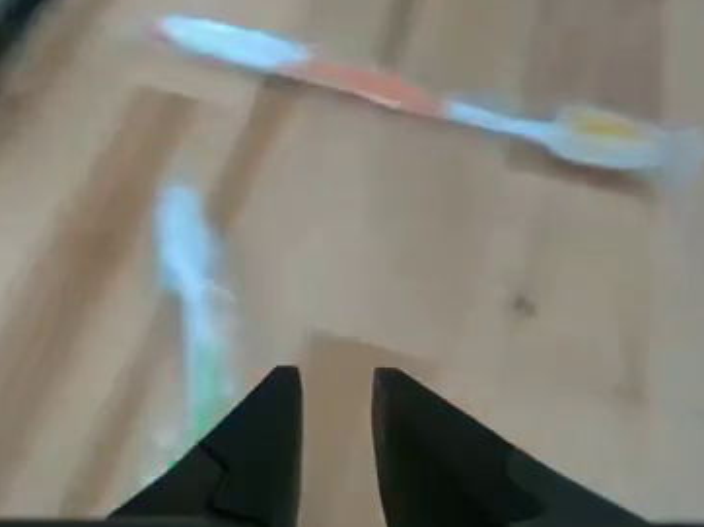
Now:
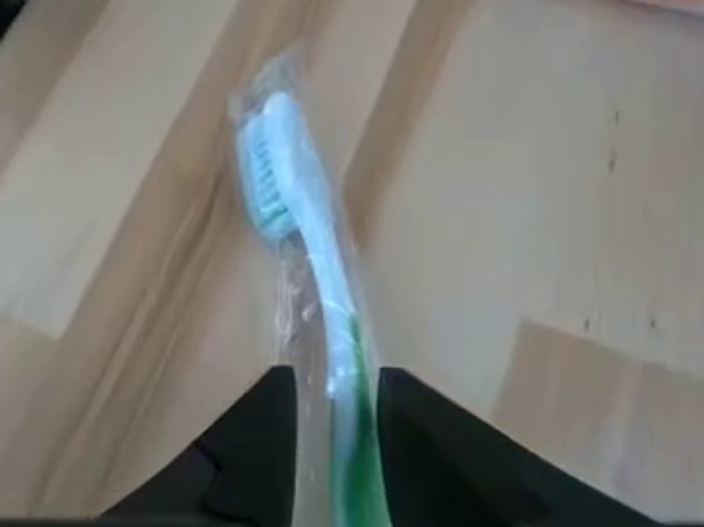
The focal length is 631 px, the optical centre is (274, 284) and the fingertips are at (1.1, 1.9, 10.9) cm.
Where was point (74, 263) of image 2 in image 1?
out of view
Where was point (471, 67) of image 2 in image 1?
[285, 158]
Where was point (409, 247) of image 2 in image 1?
[237, 280]
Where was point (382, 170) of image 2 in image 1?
[221, 227]
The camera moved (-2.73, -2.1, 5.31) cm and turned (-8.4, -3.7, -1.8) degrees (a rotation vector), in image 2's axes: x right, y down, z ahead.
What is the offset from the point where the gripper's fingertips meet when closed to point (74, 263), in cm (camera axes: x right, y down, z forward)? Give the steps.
In image 1: out of view, so can't triangulate
Depth by eye: about 14.0 cm
Right of the camera = (x - centre x) * depth / focal length = (74 - 274) * 14.0 / 631 = -4.4 cm
Down from the camera = (y - centre y) * depth / focal length = (263 - 284) * 14.0 / 631 = -0.5 cm
Offset = (right, down, depth) - fingertips = (-4.4, -0.5, 14.0) - (1.1, 1.9, 10.9) = (-5.5, -2.4, 3.1) cm
Between the fingers? no
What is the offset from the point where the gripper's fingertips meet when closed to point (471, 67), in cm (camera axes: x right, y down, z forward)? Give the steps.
In image 1: (285, 158)
Lens distortion: small
Without the rotation = (285, 158) rotated by (8.4, 3.7, 1.8) degrees = (333, 59)
Shift in x = 333 - 471 = -138 px
Pixels from centre = 333 - 274 = 59 px
Depth = (focal length * move right - pixels from centre * move ahead) / shift = (631 * (-2.73) - 59 * 5.31) / (-138) = (-1722.63 - 313.29) / (-138) = -2035.92 / (-138) = 14.8 cm
Right of the camera = (x - centre x) * depth / focal length = (471 - 274) * 14.8 / 631 = 4.6 cm
Down from the camera = (y - centre y) * depth / focal length = (67 - 284) * 14.8 / 631 = -5.1 cm
Offset = (right, down, depth) - fingertips = (4.6, -5.1, 14.8) - (1.1, 1.9, 10.9) = (3.5, -7.0, 3.9) cm
Between the fingers? no
